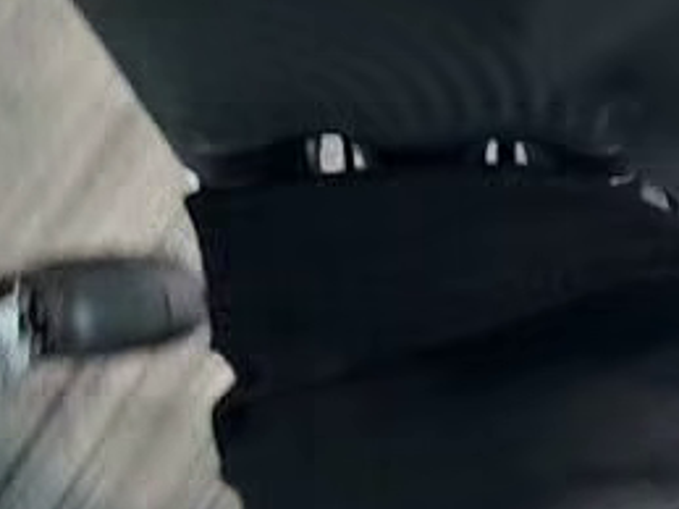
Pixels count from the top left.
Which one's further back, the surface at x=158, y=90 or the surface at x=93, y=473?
the surface at x=93, y=473
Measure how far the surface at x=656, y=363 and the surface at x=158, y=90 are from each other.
0.069 m
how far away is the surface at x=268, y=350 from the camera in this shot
0.119 m
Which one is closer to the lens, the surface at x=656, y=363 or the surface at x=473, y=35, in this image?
the surface at x=473, y=35
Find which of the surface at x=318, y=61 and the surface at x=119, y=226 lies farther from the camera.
the surface at x=119, y=226
